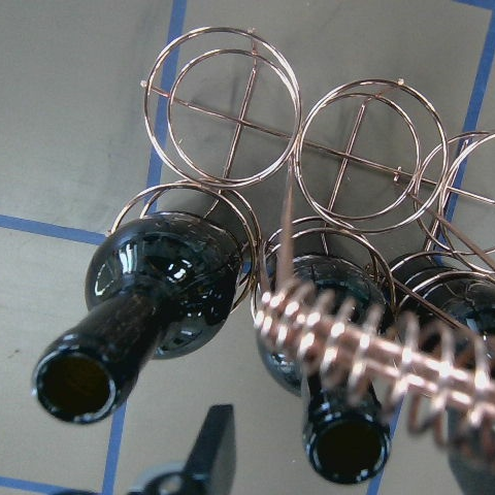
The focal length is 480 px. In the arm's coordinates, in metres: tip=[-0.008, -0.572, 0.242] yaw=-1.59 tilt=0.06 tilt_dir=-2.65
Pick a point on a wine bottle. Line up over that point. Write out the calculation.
Wine bottle: at (163, 275)
Going straight down, the gripper lands at: (340, 423)
Offset right in the picture ≈ -0.073 m
Offset up in the picture ≈ 0.039 m
Picture right, in the arm's axes = (cos(yaw), sin(yaw)) = (cos(-1.59), sin(-1.59)) = (-0.019, -1.000)
Picture up, in the arm's axes = (-sin(yaw), cos(yaw)) = (1.000, -0.019)
Move = offset right * picture right + offset up * picture up = -0.073 * (-0.019, -1.000) + 0.039 * (1.000, -0.019) = (0.040, 0.072) m
Target = tip + move = (-0.008, -0.572) + (0.040, 0.072) = (0.032, -0.500) m
Length of the move = sqrt(0.040^2 + 0.072^2) = 0.082 m
Lined up before the move (within 0.02 m)? 0.082 >= 0.02, so no
